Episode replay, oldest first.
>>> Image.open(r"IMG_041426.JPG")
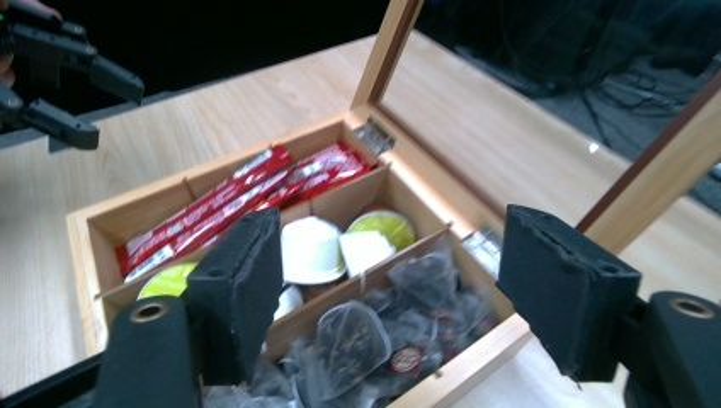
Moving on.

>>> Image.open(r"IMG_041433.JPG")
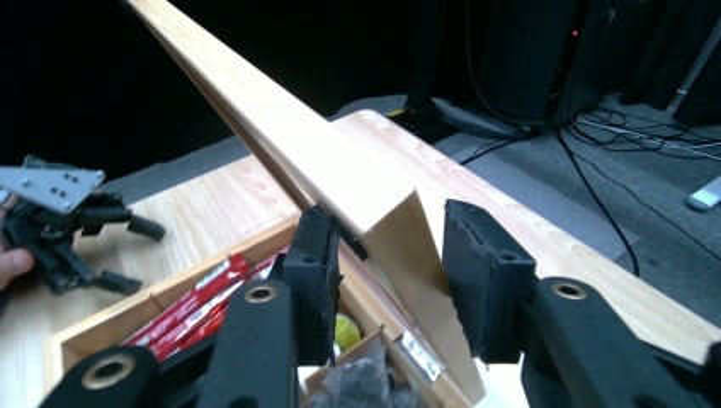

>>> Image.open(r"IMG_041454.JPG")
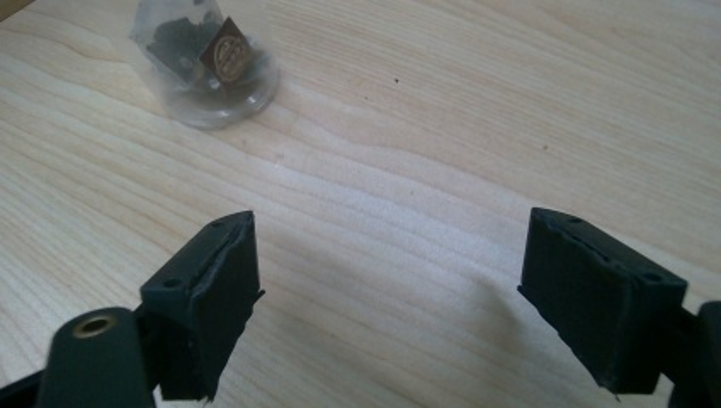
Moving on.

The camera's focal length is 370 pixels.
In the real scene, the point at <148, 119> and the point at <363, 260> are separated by 11 cm, point to point.
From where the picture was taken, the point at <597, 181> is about 13 cm away.
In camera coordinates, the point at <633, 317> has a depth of 6 cm.
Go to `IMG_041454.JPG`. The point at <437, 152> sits 14 cm from the camera.
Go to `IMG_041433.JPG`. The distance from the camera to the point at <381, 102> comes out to 176 cm.
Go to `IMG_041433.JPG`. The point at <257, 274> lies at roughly 34 cm from the camera.
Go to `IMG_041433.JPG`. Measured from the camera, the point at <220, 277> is 32 cm away.
